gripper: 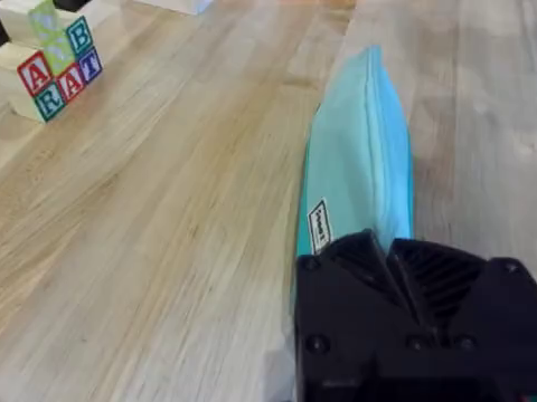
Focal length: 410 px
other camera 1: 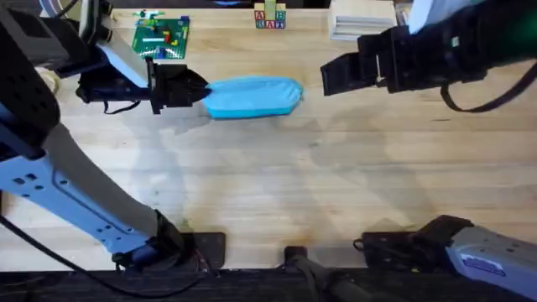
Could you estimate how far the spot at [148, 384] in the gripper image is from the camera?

About 245 mm

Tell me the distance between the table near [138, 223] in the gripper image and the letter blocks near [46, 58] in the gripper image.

About 172 mm

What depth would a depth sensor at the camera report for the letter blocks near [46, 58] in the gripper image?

About 361 mm

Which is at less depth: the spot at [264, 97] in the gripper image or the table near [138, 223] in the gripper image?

The table near [138, 223] in the gripper image

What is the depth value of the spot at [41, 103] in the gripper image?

About 370 mm

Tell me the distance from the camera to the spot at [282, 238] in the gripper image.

About 309 mm

